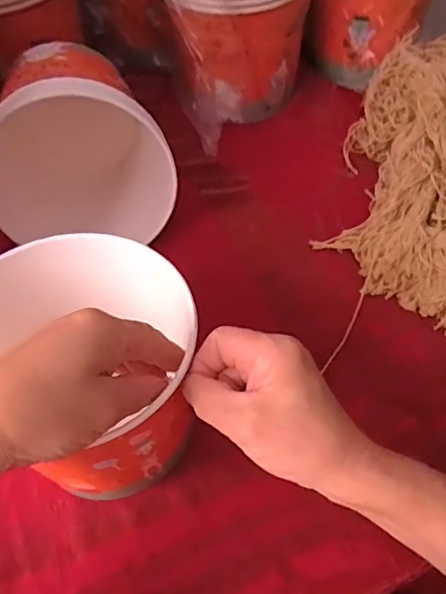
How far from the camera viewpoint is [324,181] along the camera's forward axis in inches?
24.54

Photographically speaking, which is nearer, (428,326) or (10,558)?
(10,558)

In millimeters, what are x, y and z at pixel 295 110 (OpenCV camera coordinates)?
(93, -228, 707)

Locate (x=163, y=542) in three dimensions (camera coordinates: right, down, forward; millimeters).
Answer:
(-44, 182, 370)

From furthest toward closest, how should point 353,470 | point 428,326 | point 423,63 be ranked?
point 423,63
point 428,326
point 353,470

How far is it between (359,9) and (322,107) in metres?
0.106

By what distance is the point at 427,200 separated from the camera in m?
0.508

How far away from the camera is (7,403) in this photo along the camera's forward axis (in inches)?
9.19

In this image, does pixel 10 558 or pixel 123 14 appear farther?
pixel 123 14

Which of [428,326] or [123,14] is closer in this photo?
[428,326]

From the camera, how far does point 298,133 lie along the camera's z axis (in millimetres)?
692

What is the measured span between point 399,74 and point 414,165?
136mm

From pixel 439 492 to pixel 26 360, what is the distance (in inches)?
9.16

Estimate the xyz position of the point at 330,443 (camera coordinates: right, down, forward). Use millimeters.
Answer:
(59, 80, 276)

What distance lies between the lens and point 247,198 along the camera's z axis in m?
0.606

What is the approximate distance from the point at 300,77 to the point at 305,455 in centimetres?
57.9

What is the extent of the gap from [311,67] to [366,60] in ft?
0.231

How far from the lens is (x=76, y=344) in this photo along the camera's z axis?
25.4 centimetres

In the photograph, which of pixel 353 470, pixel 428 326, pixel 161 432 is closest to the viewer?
pixel 353 470

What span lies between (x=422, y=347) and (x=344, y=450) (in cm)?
22.4

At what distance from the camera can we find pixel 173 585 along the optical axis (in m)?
0.353

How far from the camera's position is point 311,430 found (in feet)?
0.908

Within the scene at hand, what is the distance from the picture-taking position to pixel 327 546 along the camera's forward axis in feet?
1.159
